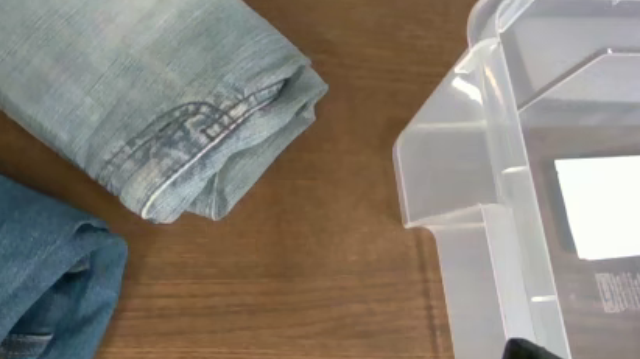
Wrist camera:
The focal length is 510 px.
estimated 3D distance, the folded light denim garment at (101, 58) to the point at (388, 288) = 22 cm.
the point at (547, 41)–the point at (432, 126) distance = 7 cm.
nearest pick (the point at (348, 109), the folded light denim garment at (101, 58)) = The folded light denim garment at (101, 58).
